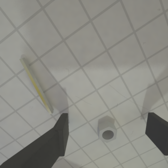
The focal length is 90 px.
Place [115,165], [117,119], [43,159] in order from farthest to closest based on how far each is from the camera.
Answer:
[115,165]
[117,119]
[43,159]

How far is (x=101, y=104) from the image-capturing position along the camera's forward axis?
0.340ft

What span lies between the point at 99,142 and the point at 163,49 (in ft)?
0.404

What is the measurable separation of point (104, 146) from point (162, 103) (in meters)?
0.086

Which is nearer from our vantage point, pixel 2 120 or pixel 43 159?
pixel 43 159

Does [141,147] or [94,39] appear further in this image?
[141,147]

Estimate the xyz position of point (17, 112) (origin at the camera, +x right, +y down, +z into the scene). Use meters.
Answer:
(-0.072, 0.031, 0.102)

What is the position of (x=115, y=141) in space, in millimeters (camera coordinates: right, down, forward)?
(39, 73, 119)

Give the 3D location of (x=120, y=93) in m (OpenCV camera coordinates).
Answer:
(0.040, 0.010, 0.101)

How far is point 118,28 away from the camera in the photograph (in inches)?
3.26

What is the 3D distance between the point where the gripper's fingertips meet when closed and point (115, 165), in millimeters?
82

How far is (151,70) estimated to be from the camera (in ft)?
0.312

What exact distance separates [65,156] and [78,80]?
0.104 metres

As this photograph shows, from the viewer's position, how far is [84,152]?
12.3cm

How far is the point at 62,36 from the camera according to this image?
0.083 meters

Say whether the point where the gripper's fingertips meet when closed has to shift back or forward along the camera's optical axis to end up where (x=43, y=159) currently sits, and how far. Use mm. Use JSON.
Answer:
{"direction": "back", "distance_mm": 39}

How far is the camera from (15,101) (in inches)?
3.87

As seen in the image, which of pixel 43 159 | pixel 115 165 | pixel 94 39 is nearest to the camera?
pixel 43 159

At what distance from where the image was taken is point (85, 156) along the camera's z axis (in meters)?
0.125

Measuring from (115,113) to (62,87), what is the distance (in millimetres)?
66

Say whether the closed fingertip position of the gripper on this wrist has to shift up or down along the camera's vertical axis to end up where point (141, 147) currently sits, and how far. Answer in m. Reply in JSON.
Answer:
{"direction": "down", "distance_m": 0.043}

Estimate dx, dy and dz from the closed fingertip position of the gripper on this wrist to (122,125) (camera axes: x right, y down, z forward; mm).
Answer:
(21, 9, 14)

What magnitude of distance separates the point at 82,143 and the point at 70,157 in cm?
2.8

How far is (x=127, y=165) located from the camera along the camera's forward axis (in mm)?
133

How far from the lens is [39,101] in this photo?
3.92 inches

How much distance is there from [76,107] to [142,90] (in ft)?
0.238
